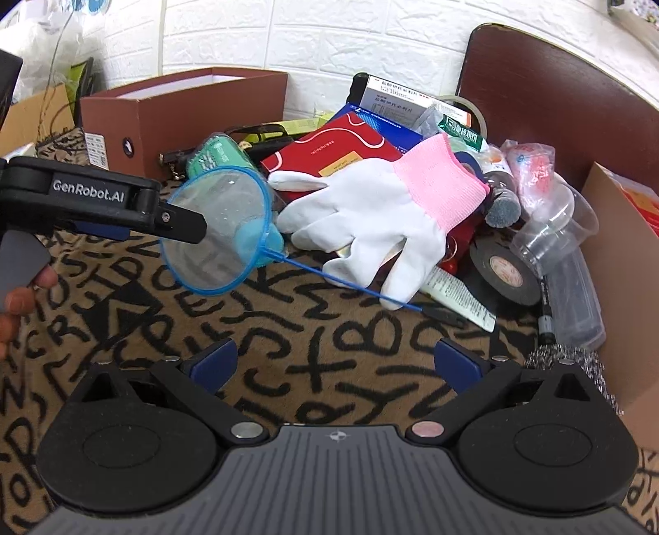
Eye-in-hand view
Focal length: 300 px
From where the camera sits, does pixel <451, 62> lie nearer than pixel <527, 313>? no
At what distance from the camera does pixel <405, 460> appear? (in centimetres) Maybe 4.6 centimeters.
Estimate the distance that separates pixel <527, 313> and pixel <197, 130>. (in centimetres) They're about 39.9 centimeters apart.
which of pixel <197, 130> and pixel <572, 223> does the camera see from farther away Pixel <197, 130> is more distant.
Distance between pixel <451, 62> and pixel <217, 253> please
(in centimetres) Just about 37.3 centimeters.
